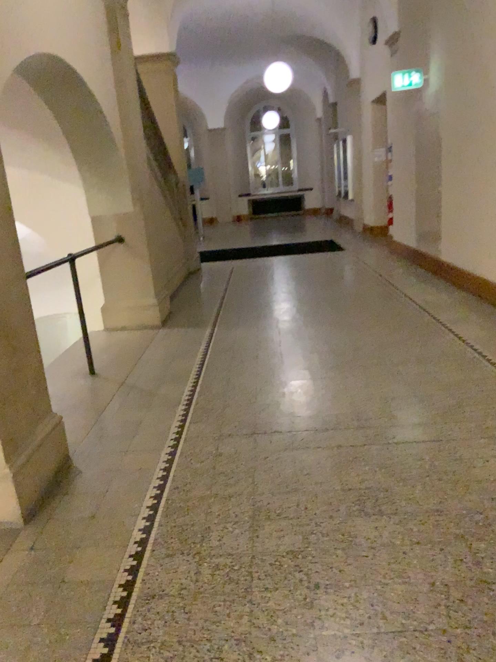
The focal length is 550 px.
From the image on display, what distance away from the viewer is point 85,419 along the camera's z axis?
10.9ft

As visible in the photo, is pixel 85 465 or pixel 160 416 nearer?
pixel 85 465

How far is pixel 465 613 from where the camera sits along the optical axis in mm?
1710

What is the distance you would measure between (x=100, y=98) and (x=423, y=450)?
3803mm

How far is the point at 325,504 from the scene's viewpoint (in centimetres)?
232

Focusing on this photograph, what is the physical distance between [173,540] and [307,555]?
53 cm

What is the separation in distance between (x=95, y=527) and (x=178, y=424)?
1.01 m

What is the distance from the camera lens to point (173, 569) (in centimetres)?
200

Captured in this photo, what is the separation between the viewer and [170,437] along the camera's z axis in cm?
307

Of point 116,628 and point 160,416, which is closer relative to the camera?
point 116,628

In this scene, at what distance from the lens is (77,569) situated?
6.69 feet

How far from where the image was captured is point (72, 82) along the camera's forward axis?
13.8 ft

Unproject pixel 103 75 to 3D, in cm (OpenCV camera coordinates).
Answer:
(-120, -208, 459)

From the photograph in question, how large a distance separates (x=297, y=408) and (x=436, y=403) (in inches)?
32.0

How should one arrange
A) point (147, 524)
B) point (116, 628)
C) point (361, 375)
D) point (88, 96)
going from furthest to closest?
point (88, 96)
point (361, 375)
point (147, 524)
point (116, 628)

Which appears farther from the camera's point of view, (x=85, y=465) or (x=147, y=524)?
(x=85, y=465)

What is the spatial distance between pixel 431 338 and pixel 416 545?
2.56m

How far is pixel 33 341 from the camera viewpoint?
2.60 m

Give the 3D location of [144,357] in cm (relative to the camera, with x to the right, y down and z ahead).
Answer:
(-85, 27, 453)

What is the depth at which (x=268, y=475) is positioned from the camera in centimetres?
258

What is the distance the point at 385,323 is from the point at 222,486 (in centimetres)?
278

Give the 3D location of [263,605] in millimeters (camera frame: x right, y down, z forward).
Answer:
(55, 928, 1807)

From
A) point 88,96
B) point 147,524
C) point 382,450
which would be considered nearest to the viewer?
point 147,524
